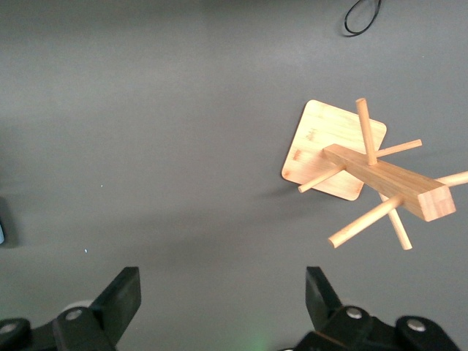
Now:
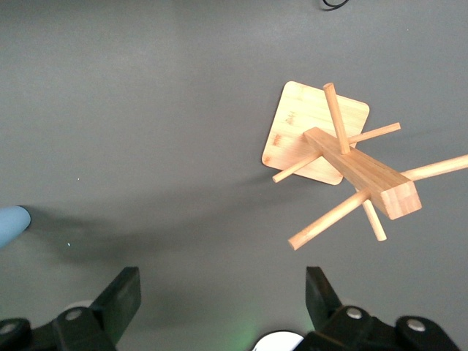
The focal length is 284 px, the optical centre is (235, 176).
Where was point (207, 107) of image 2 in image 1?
[231, 121]
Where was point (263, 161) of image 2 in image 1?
[283, 175]
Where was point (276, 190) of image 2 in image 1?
[295, 204]
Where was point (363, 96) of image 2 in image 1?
[381, 117]
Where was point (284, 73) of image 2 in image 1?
[306, 92]
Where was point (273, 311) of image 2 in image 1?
[286, 327]
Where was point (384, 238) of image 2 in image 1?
[409, 247]
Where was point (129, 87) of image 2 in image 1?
[158, 100]
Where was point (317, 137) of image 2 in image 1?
[339, 152]
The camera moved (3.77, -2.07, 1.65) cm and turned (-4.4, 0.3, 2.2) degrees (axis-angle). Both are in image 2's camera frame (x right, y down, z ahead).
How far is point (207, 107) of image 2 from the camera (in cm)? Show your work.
Same point in image 1: (231, 121)
Lens distortion: small
With the camera's turn undone = (231, 121) rotated by (4.4, -0.3, -2.2) degrees = (227, 98)
Shift in x = 227 - 207 = 20 px
Pixels from centre = 227 - 235 = -8 px
Depth = (focal length * move right - pixels from centre * move ahead) / shift = (284 * 3.77 - (-8) * 1.65) / 20 = (1070.68 - (-13.2)) / 20 = 1083.88 / 20 = 54.2 cm
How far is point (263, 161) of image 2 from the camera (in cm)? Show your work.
Same point in image 1: (283, 175)
Lens distortion: small
With the camera's turn undone = (283, 175) rotated by (4.4, -0.3, -2.2) degrees = (281, 151)
Shift in x = 281 - 263 = 18 px
Pixels from centre = 281 - 235 = 46 px
Depth = (focal length * move right - pixels from centre * move ahead) / shift = (284 * 3.77 - 46 * 1.65) / 18 = (1070.68 - 75.9) / 18 = 994.78 / 18 = 55.3 cm
